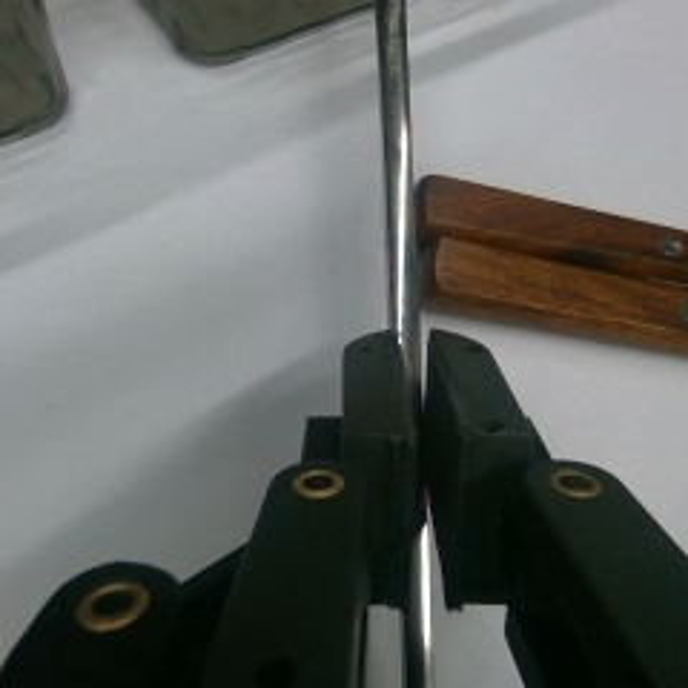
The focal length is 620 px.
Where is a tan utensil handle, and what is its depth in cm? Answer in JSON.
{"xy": [500, 285], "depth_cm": 13.5}
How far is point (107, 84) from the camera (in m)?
0.153
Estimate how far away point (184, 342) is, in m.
0.129
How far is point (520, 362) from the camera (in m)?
0.140
